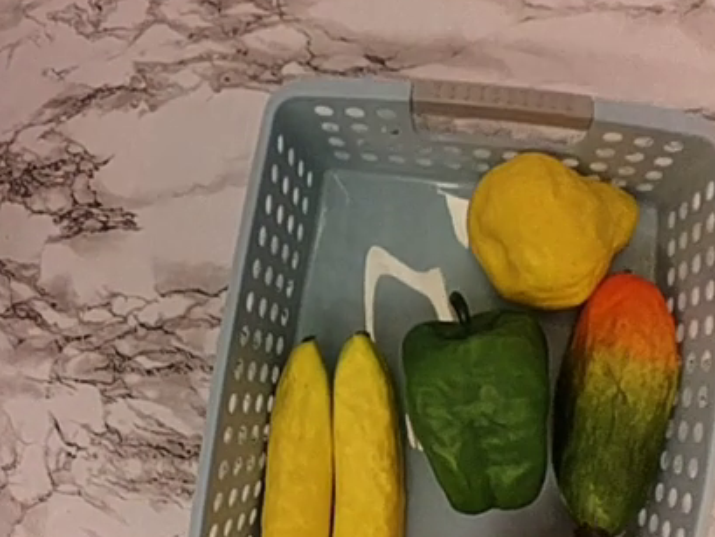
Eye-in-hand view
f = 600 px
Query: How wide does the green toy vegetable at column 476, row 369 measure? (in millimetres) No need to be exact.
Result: Around 59 mm, I'd say.
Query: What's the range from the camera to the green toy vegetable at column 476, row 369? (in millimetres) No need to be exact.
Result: I'd say 237 mm.
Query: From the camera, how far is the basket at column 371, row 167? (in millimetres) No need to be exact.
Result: Roughly 324 mm.
